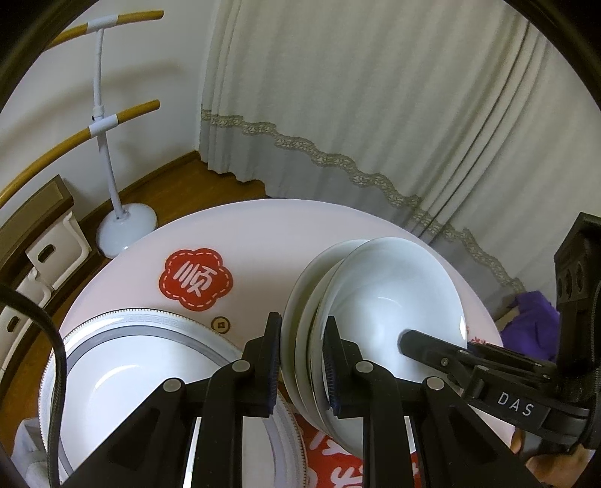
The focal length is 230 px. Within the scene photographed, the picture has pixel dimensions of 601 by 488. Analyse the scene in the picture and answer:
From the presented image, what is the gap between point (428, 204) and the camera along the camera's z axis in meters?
0.86

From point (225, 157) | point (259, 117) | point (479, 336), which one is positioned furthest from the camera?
point (225, 157)

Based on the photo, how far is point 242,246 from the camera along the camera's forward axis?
0.24m

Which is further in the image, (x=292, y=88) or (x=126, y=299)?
(x=292, y=88)

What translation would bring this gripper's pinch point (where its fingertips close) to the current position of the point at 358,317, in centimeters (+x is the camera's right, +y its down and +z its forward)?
(3.9, 0.4, 2.5)

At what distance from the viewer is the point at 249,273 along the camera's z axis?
0.23 m

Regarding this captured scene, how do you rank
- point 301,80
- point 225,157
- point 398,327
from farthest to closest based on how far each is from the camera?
point 225,157
point 301,80
point 398,327

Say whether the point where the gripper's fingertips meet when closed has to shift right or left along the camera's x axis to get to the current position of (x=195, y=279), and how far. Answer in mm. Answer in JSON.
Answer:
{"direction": "left", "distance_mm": 101}

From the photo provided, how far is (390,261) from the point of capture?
14.3 centimetres

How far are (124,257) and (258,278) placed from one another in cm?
14.5

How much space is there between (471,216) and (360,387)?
0.99m

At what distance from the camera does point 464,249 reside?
0.88 meters

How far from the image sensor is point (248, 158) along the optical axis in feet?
3.90

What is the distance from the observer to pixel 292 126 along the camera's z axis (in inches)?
37.55

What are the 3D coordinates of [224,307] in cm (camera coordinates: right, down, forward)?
(-7.0, 4.0, 19.6)

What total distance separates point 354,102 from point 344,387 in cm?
97.3

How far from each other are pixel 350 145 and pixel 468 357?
0.96 metres

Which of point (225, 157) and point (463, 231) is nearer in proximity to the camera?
point (463, 231)

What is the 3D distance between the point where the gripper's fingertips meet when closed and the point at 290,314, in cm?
2.3

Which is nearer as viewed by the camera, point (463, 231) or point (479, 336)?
point (479, 336)

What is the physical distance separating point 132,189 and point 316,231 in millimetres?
1395

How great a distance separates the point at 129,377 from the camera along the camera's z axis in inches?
4.91

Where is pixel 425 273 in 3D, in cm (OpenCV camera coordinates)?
(8.6, 0.8, 14.9)

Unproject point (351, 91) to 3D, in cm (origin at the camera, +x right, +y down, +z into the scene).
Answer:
(18.8, -67.2, 71.9)

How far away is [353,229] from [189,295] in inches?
8.61

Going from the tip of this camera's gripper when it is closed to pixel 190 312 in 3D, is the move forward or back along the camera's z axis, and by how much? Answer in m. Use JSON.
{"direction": "forward", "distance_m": 0.053}

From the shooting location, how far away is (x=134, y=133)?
86.9 cm
